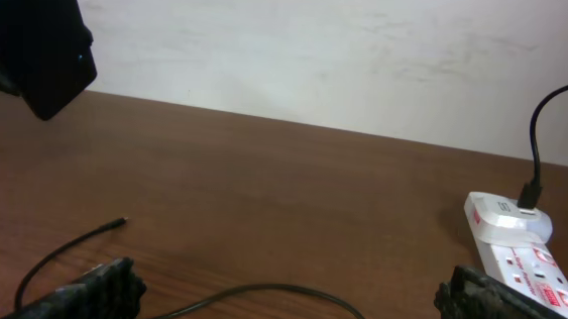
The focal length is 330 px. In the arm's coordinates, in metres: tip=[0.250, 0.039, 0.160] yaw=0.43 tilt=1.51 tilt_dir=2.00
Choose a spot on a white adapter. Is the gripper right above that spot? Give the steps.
White adapter: at (512, 229)
Going straight down, the gripper lands: below the image
Error right in the image ≈ 0.227 m
Error up in the image ≈ 0.190 m
Image right, in the arm's axes = (cos(yaw), sin(yaw)) = (cos(0.43), sin(0.43)) = (0.909, 0.417)
Image up, in the arm's axes = (-sin(yaw), cos(yaw)) = (-0.417, 0.909)
Move = error right × image right + error up × image up = 0.227 × (0.909, 0.417) + 0.190 × (-0.417, 0.909) = (0.127, 0.267) m
New position = tip + move = (0.250, 0.039) + (0.127, 0.267) = (0.377, 0.306) m
Distance to move = √(0.127² + 0.267²) = 0.296 m
Lined up (within 0.02 m)? 0.296 ≥ 0.02, so no
